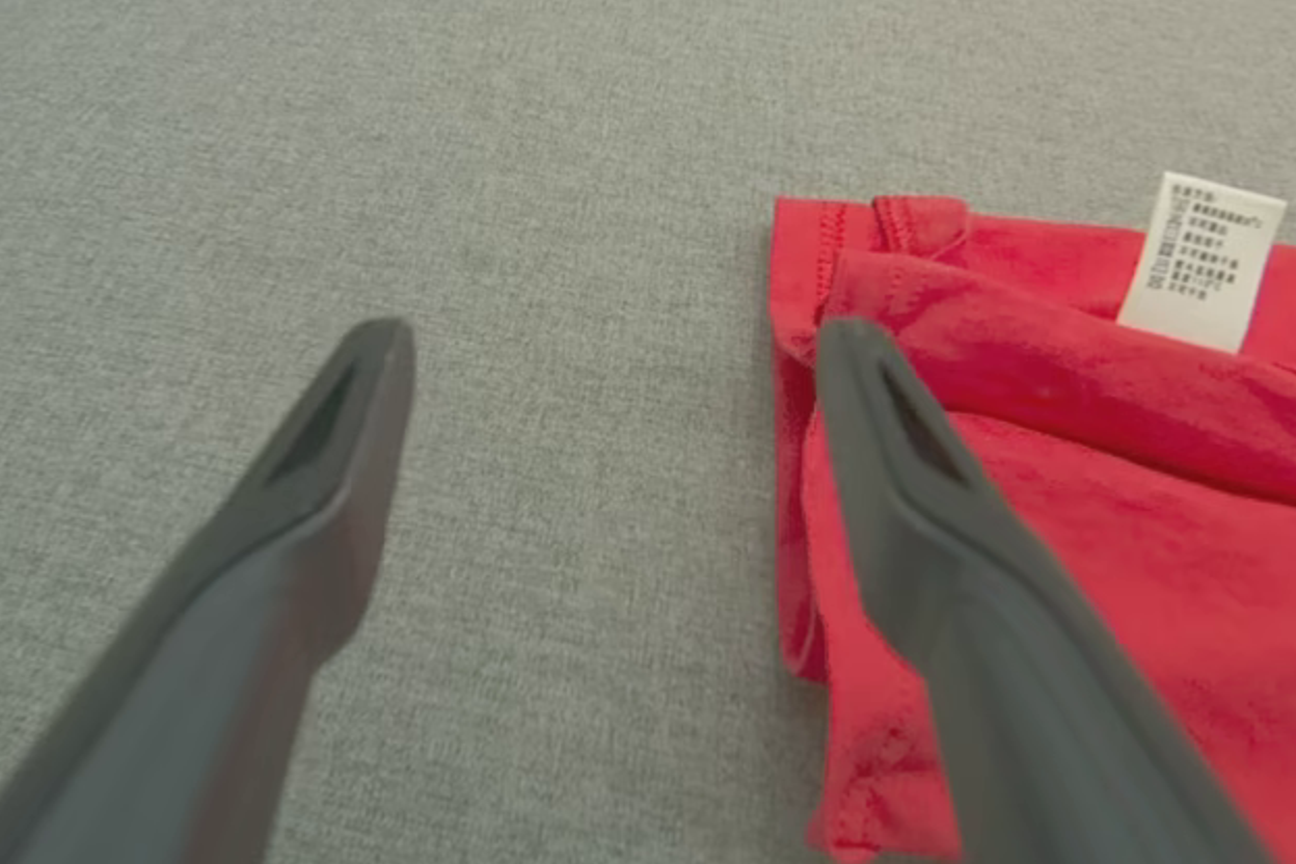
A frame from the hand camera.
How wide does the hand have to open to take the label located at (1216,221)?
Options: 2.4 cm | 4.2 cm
2.4 cm
